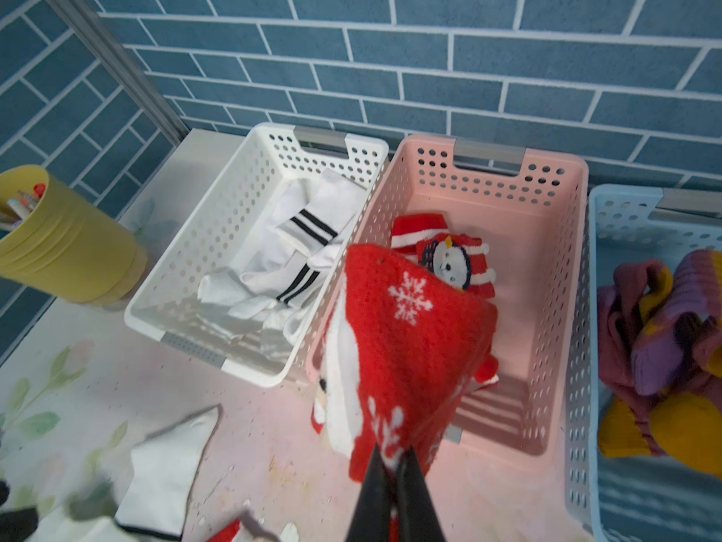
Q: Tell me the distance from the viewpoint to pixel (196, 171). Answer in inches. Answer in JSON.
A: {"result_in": 22.7}
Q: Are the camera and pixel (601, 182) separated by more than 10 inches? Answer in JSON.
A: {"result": true}
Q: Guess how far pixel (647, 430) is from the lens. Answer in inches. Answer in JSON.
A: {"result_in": 9.8}
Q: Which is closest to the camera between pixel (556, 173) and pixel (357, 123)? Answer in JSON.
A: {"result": "pixel (556, 173)"}
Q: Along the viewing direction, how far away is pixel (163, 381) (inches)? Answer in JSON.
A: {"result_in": 15.8}
